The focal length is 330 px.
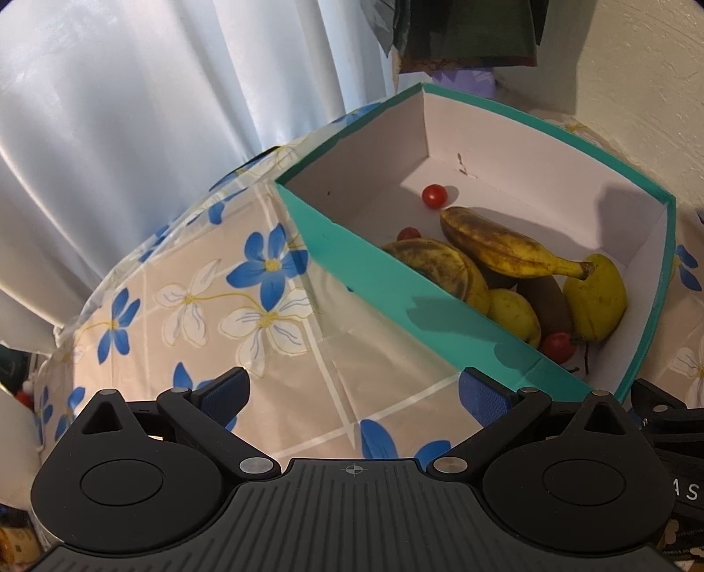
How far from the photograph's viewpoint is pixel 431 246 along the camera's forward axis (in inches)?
9.53

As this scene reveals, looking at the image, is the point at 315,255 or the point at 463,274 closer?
the point at 463,274

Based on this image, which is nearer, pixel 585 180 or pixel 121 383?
pixel 585 180

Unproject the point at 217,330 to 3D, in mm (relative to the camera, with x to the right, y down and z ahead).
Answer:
(-143, 42, 326)

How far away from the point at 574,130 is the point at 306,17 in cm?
42.3

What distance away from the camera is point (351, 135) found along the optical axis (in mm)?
287

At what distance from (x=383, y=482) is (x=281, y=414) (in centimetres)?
23.4

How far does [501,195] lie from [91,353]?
577mm

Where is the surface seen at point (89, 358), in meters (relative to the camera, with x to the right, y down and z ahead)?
(-0.373, 0.096, 0.349)

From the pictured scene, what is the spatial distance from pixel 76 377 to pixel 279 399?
342mm

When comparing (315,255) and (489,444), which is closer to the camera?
(489,444)

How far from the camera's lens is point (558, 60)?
32.9cm

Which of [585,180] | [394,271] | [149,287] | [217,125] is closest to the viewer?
[394,271]

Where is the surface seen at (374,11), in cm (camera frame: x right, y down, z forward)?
(2.4, -31.4, 27.0)

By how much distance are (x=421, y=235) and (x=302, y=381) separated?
186 millimetres

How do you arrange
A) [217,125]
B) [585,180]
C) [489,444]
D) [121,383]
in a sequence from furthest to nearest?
[217,125] → [121,383] → [585,180] → [489,444]

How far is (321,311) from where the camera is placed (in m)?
0.31

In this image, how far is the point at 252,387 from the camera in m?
0.29

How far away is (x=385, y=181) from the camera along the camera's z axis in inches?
14.39

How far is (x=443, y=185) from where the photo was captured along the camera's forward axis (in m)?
0.36

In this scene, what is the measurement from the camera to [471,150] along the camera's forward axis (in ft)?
1.09

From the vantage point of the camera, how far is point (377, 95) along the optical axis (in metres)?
0.52

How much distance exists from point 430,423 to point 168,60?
0.51m
